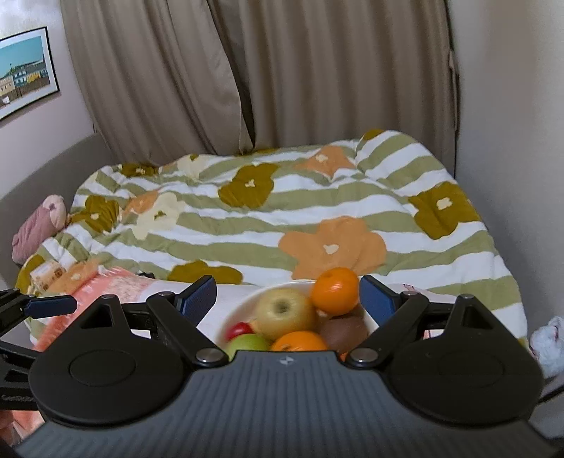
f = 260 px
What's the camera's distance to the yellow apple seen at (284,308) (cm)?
The yellow apple seen at (284,308) sits about 27.9 cm away.
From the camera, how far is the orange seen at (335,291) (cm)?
27.8 cm from the camera.
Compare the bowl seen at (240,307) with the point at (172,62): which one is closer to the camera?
Closer: the bowl seen at (240,307)
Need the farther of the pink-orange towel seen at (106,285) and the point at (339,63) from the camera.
The more distant is the point at (339,63).
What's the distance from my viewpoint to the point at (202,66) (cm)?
Roughly 103.5 cm.
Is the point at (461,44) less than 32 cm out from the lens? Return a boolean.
false
